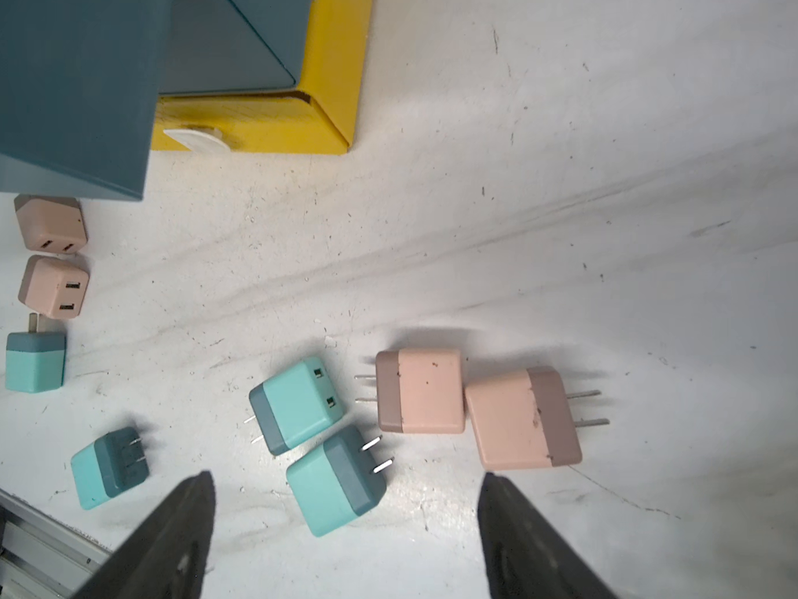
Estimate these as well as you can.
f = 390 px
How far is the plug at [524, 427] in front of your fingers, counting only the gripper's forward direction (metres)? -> About 0.077m
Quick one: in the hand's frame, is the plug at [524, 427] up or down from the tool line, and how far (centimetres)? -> Down 5.8cm
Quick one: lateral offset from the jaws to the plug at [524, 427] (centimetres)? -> Right 8.5cm
